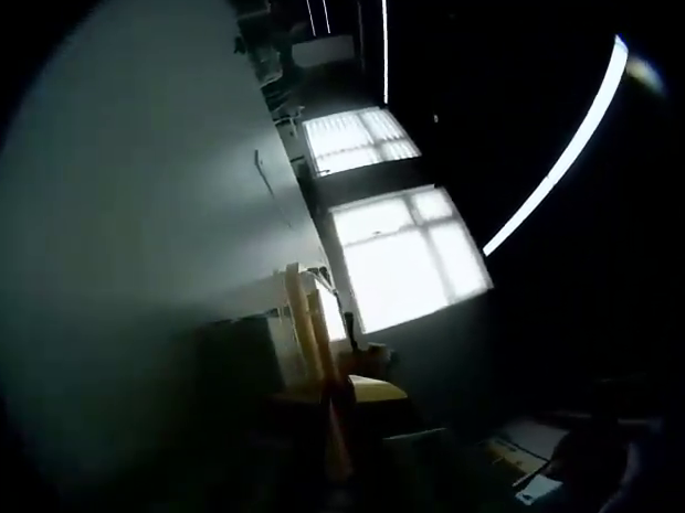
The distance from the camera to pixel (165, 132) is 0.20 m.
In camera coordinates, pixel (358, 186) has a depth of 3.18 m.
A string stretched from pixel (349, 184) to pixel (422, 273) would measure 1.57 m.
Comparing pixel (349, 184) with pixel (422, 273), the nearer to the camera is pixel (422, 273).
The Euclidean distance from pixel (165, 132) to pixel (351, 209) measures 2.93 m.
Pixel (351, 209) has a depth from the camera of 3.07 m.
